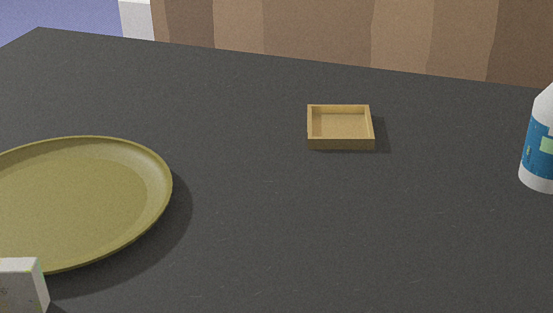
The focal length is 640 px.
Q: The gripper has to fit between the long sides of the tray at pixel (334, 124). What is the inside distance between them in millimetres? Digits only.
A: 58
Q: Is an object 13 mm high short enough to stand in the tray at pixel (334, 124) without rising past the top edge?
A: no
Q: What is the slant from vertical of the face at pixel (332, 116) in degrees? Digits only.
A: 89
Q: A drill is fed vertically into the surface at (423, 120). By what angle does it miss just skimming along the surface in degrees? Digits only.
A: 90
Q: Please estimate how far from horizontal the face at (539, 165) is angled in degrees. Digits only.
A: 90
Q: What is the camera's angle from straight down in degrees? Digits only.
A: 58
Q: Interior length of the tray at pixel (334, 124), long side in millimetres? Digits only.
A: 65
